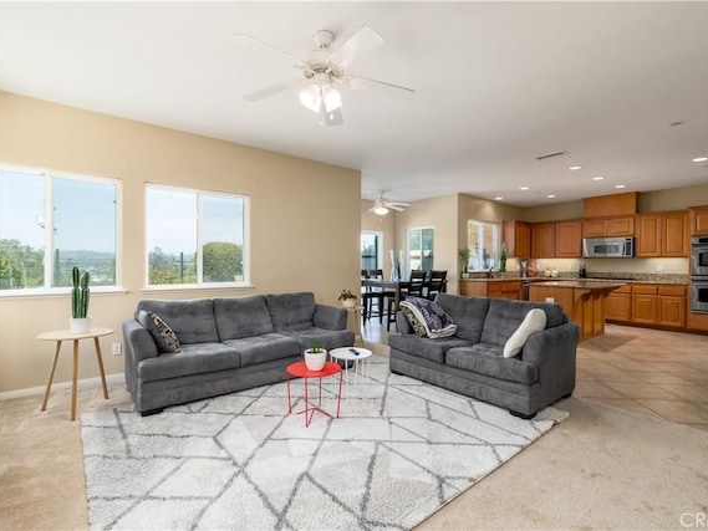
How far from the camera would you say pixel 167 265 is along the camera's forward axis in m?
4.23

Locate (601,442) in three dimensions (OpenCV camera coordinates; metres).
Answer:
(1.71, 1.22, 2.54)

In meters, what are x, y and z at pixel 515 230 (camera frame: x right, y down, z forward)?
(3.75, -0.81, 8.51)

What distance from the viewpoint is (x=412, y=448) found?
2.43 metres

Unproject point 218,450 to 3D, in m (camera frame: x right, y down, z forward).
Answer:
(-0.89, 1.22, 2.40)

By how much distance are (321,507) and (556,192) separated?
7498 millimetres

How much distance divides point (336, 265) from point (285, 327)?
1.54 m

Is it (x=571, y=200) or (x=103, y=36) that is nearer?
(x=103, y=36)

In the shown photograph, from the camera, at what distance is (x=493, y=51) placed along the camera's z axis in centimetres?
255

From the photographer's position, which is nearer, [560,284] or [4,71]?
[4,71]

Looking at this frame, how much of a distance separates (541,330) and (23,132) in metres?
4.94

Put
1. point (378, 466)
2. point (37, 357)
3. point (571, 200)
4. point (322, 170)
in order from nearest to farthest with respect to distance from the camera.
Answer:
point (378, 466) → point (37, 357) → point (322, 170) → point (571, 200)

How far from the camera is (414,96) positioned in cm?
326

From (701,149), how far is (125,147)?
6.84 meters

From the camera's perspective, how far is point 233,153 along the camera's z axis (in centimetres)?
456

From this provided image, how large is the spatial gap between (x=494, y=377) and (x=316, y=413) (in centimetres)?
151

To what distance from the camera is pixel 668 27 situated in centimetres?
227

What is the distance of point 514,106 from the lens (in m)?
3.44

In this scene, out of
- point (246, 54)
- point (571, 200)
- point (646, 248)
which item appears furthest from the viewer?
point (571, 200)

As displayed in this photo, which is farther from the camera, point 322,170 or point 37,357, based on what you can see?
point 322,170

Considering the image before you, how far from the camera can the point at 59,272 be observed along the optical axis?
3589 mm

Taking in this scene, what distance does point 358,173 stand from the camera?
19.4ft

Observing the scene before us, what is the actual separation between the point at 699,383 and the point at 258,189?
17.7ft
